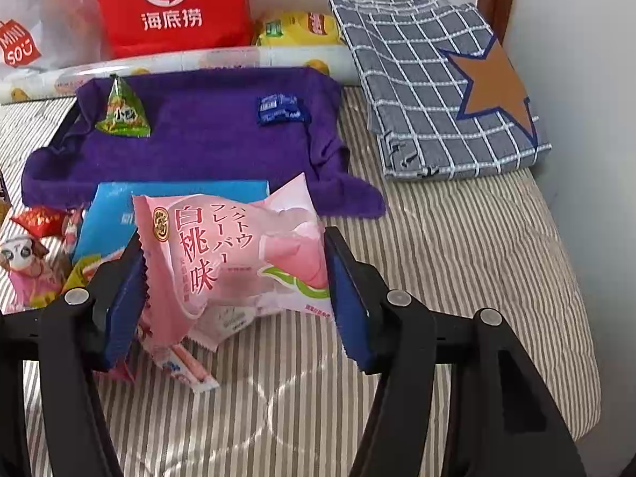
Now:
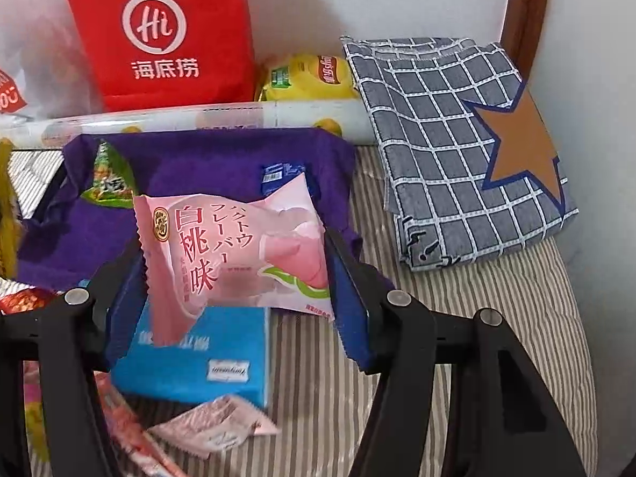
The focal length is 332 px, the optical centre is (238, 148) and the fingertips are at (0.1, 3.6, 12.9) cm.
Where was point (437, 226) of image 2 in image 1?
[416, 141]
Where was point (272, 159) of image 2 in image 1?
[268, 93]
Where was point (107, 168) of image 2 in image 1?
[120, 99]
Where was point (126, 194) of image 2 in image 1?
[137, 124]
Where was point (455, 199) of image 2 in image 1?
[431, 123]
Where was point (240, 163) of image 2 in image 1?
[239, 98]
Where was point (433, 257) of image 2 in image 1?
[413, 165]
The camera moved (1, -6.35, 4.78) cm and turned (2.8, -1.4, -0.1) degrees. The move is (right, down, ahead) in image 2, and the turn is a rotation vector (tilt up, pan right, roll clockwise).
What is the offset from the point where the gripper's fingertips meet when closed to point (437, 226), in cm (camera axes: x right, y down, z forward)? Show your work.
Match in image 1: (416, 141)
Lens distortion: too large to triangulate
Depth by eye ~ 25.9 cm
Right of the camera ~ 18.3 cm
Down from the camera ~ 7.1 cm
From the fingertips = (right, down, depth) - fingertips = (18.3, 7.1, 25.9) - (0.1, 3.6, 12.9) = (18.2, 3.5, 13.0) cm
Would the fingertips close on that exact spot? no
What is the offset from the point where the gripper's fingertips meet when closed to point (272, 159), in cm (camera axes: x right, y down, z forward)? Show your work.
Match in image 1: (268, 93)
Lens distortion: small
Without the rotation = (268, 93) rotated by (-2.8, 1.4, 0.1) degrees = (276, 109)
Shift in y = 109 - 159 = -50 px
Pixels from centre = 109 - 148 = -39 px
Depth = (focal length * move down - pixels from centre * move ahead) / shift = (332 * (-6.35) - (-39) * 4.78) / (-50) = (-2108.2 - (-186.42)) / (-50) = -1921.78 / (-50) = 38.4 cm
Right of the camera = (x - centre x) * depth / focal length = (272 - 238) * 38.4 / 332 = 3.9 cm
Down from the camera = (y - centre y) * depth / focal length = (159 - 148) * 38.4 / 332 = 1.3 cm
From the fingertips = (right, down, depth) - fingertips = (3.9, 1.3, 38.4) - (0.1, 3.6, 12.9) = (3.8, -2.3, 25.5) cm
Would the fingertips close on that exact spot? no
